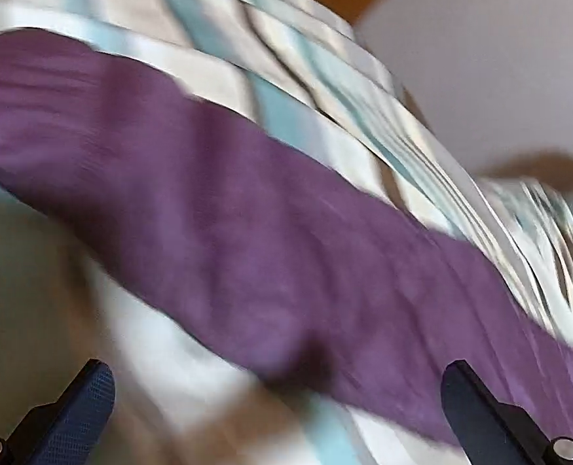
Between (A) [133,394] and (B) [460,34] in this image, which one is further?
(B) [460,34]

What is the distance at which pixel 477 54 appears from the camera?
116.1cm

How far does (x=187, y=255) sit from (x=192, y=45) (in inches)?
7.88

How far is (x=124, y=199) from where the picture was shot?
14.6cm

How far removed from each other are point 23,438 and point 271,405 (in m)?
0.108

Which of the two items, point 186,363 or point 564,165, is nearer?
point 186,363

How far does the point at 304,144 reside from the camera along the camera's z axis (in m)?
0.277

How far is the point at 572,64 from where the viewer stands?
949 millimetres

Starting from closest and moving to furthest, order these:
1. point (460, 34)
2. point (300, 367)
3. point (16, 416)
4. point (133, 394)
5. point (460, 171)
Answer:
point (16, 416)
point (133, 394)
point (300, 367)
point (460, 171)
point (460, 34)

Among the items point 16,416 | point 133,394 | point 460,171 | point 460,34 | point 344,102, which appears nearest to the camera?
point 16,416

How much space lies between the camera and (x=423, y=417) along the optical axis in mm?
180

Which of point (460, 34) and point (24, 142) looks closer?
point (24, 142)

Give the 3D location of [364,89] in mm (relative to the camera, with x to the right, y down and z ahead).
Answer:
(85, -157, 418)

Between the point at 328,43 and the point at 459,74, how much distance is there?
999 millimetres

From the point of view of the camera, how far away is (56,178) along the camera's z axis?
0.453 feet

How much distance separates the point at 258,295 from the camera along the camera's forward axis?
164 millimetres

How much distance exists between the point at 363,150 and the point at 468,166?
1.096 m

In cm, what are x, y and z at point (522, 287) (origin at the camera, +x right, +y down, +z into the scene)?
(26.2, 5.8, 39.2)

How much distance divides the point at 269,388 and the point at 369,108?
1.056 feet

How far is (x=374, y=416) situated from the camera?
0.183 m

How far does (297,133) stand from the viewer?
0.282 meters

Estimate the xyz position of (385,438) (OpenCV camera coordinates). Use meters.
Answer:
(0.050, 0.102, 0.179)

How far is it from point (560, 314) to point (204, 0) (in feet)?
1.971
